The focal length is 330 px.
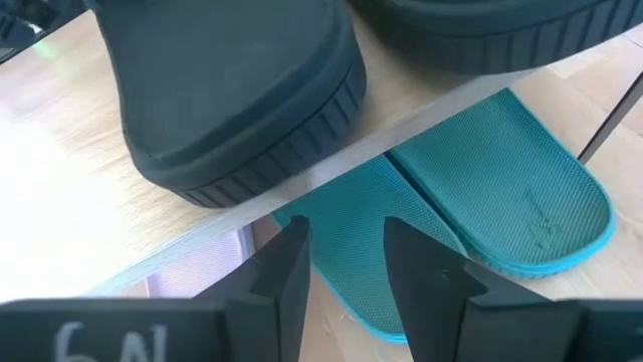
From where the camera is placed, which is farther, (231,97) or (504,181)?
(504,181)

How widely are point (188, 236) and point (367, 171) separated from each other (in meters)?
0.151

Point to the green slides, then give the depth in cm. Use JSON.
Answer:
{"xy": [502, 191], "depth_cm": 20.1}

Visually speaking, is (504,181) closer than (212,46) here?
No

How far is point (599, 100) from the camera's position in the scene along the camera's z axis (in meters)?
0.235

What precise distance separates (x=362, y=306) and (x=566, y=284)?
0.401ft

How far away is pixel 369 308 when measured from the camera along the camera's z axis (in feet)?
0.643

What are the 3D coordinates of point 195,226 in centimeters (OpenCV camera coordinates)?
(-4.3, 1.5, 10.9)

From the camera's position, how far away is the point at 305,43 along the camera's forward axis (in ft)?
0.250

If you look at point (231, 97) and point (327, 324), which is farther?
point (327, 324)

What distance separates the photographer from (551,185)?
0.637 feet

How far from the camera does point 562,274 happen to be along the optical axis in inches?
7.68

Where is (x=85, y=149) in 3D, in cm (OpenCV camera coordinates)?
(-11.2, -1.5, 15.2)

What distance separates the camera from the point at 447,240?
0.642 feet

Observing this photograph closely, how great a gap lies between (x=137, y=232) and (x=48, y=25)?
39.4 cm

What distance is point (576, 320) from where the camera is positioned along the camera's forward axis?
3.8 centimetres

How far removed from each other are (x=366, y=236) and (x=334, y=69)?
0.505ft

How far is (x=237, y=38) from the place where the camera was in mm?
86
